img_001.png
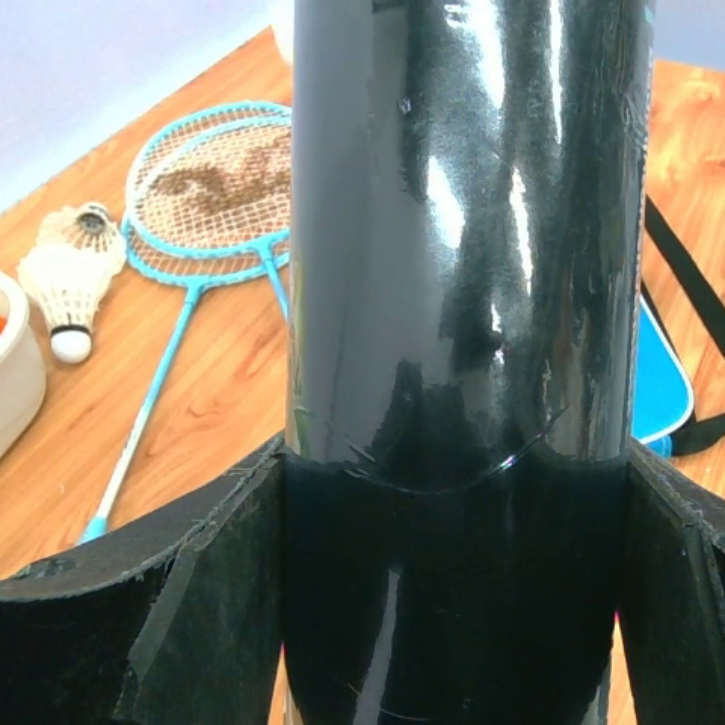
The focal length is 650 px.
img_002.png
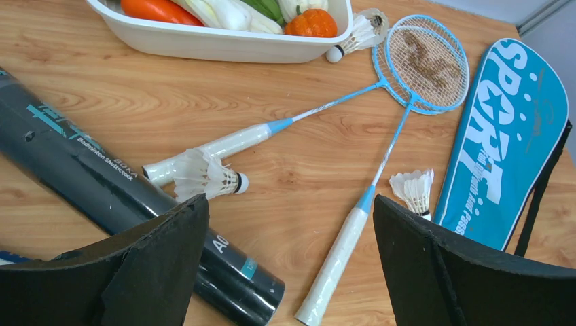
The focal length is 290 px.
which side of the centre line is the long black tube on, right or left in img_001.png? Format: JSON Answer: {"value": "right"}
